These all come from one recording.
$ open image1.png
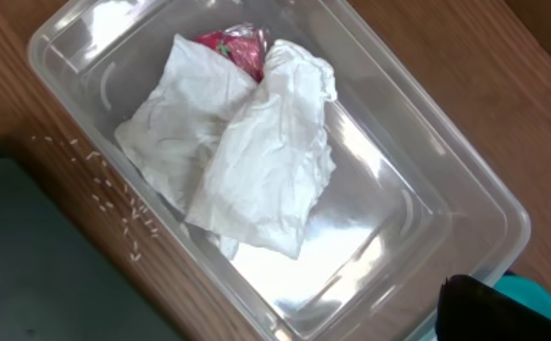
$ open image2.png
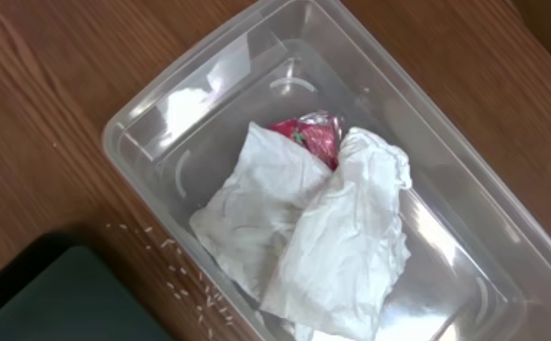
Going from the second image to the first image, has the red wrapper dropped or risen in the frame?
risen

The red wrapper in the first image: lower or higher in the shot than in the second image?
higher

